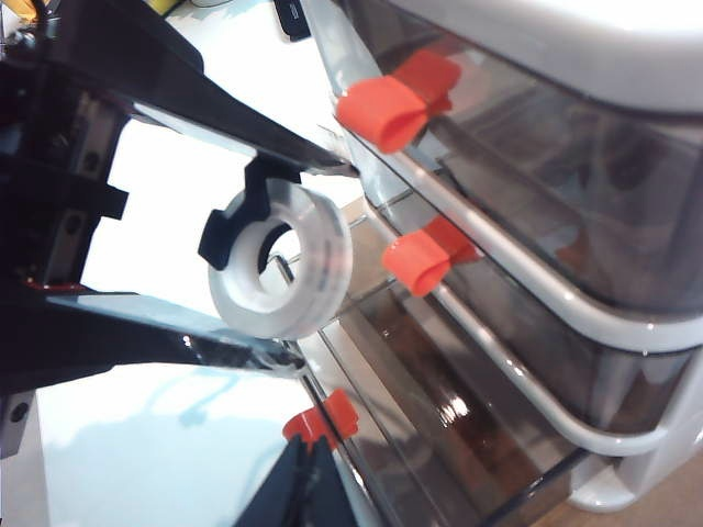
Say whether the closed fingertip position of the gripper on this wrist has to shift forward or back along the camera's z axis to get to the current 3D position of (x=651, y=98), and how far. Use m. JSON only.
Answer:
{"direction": "back", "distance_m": 0.042}

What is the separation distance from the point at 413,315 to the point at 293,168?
10.8 cm

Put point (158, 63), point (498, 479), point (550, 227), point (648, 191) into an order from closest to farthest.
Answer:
point (648, 191) → point (550, 227) → point (158, 63) → point (498, 479)

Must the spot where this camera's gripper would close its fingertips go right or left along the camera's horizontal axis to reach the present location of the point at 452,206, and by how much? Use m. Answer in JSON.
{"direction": "right", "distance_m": 0.031}

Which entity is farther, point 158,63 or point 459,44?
point 158,63

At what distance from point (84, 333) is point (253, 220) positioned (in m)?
0.051

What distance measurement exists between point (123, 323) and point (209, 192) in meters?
0.371

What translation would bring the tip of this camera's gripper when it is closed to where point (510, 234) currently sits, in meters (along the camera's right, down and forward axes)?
(0.041, -0.043, 0.010)

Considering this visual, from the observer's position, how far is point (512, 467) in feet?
0.588

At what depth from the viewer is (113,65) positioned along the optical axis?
11.9cm

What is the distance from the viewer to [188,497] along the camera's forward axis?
0.288 meters

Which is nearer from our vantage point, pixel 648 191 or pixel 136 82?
pixel 648 191

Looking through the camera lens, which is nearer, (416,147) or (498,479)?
(416,147)

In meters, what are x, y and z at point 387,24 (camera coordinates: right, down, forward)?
(0.006, -0.048, 0.101)

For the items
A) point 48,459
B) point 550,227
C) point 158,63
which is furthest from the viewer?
point 48,459

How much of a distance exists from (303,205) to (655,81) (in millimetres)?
93

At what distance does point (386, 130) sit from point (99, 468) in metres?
0.314

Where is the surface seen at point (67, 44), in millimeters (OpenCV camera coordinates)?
(-67, -50, 115)

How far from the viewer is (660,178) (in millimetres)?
64

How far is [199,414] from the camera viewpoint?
0.322 metres

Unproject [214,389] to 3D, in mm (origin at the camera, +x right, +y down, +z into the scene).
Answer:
(-95, 84, 332)

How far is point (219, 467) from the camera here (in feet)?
0.969

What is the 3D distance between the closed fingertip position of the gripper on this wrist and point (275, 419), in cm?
22.2

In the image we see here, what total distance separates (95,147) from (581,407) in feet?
0.479

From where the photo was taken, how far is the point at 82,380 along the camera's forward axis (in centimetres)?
36.5

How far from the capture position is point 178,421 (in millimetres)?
323

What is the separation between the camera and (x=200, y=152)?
0.528m
